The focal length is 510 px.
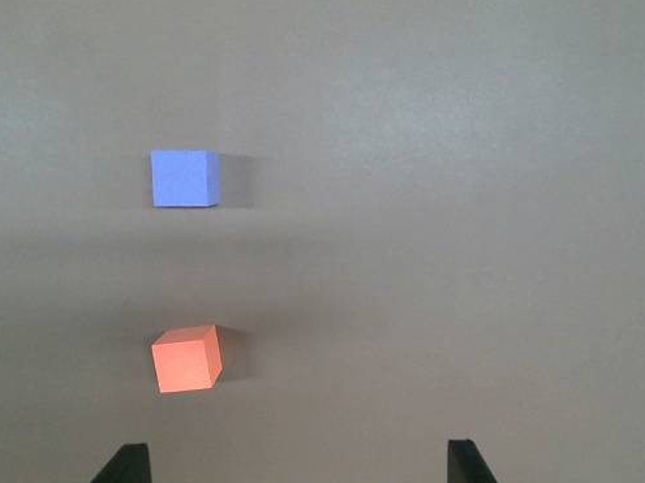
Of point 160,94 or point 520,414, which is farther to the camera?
point 520,414

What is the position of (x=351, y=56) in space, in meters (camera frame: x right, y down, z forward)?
(0.033, -0.211, 0.584)

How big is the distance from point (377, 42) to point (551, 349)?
17.12 inches

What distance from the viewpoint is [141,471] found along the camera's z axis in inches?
5.86

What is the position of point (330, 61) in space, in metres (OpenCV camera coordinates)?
(0.009, -0.205, 0.586)

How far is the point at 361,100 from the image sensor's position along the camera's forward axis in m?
0.59

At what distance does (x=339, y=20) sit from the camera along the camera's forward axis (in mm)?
579

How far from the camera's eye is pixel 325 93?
0.59m

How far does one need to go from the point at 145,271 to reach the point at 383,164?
0.32m

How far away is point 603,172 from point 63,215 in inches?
25.83

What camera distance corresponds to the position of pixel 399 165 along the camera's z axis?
602mm

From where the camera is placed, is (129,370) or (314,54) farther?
(129,370)

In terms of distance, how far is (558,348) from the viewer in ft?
2.07

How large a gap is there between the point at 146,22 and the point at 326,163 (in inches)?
10.15

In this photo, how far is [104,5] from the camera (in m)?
0.58

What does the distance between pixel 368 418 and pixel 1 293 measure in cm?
49.7

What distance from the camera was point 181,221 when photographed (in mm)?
621

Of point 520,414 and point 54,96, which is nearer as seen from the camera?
point 54,96

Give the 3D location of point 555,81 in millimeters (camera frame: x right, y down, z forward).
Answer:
(269, -185, 581)

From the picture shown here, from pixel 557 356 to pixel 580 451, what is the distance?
0.14 metres

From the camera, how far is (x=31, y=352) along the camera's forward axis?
65.2 cm
